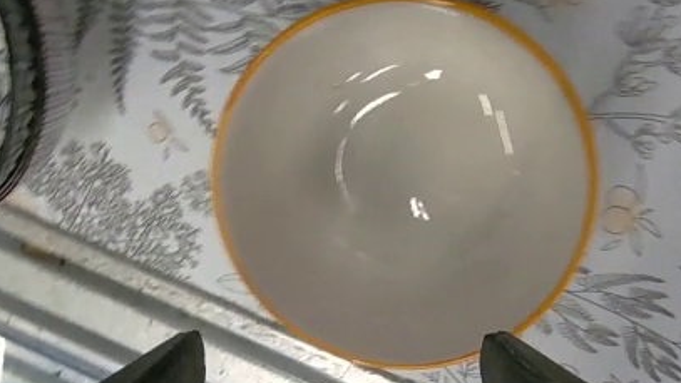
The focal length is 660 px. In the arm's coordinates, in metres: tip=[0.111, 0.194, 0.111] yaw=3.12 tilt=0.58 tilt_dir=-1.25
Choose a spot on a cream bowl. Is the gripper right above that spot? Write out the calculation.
Cream bowl: pixel (404, 161)
Going straight down, the gripper lands at: (406, 227)
Gap right in the picture ~ -0.002 m
Gap up in the picture ~ 0.025 m
Picture right, in the arm's axes = (cos(yaw), sin(yaw)) = (cos(3.12), sin(3.12)) = (-1.000, 0.022)
Picture up, in the arm's axes = (-sin(yaw), cos(yaw)) = (-0.022, -1.000)
Move = gap right * picture right + gap up * picture up = -0.002 * (-1.000, 0.022) + 0.025 * (-0.022, -1.000) = (0.001, -0.025) m
Goal = tip + move = (0.111, 0.194) + (0.001, -0.025) = (0.112, 0.169) m
Distance to move = sqrt(0.001**2 + (-0.025)**2) = 0.025 m
Lined up (within 0.02 m)? 0.025 >= 0.02, so no
